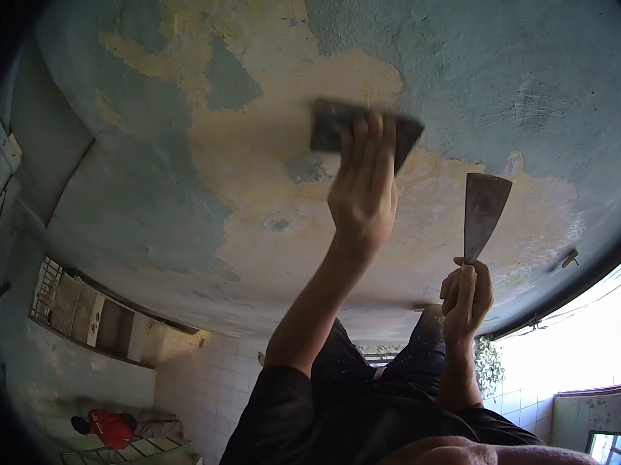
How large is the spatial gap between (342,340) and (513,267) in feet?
1.837

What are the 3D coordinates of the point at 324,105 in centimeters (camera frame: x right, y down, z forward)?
(1.2, -13.0, 21.9)

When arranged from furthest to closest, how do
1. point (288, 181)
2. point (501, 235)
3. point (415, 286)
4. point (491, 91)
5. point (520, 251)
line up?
point (415, 286) → point (520, 251) → point (501, 235) → point (288, 181) → point (491, 91)

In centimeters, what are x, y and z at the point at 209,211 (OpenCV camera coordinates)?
(-18.3, -3.7, 40.3)

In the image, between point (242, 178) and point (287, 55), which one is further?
point (242, 178)

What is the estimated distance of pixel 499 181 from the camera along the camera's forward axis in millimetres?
213

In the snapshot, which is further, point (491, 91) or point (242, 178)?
point (242, 178)

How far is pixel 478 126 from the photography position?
196 millimetres

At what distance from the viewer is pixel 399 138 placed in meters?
0.225

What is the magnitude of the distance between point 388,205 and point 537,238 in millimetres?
429

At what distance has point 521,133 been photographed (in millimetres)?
181

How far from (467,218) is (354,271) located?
160mm

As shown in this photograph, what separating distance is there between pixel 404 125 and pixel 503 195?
6.00 inches

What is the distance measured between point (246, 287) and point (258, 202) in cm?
47.2

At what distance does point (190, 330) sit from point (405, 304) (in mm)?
3068

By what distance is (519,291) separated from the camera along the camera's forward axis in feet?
2.081

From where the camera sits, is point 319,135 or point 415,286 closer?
point 319,135

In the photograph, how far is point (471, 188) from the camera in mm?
223

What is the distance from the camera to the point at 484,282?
0.240 m

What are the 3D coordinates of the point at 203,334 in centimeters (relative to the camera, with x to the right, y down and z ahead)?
(-144.6, 132.4, 272.6)

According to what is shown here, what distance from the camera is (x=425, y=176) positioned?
27.9 centimetres

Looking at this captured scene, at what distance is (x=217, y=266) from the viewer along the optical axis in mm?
638

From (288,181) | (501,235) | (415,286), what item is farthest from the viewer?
(415,286)
